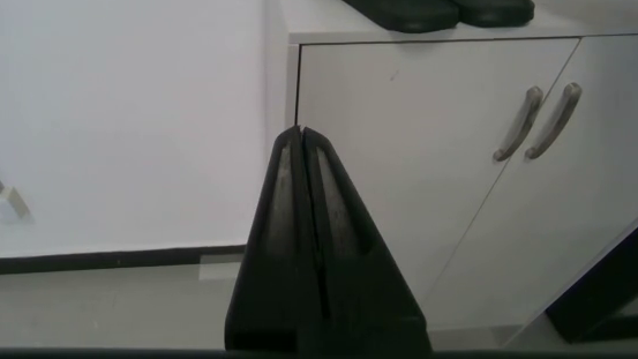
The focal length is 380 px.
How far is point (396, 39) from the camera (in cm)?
29.0
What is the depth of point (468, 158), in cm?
39.2
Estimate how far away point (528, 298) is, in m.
0.644
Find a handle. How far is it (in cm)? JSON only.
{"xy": [573, 91], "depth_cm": 33.6}
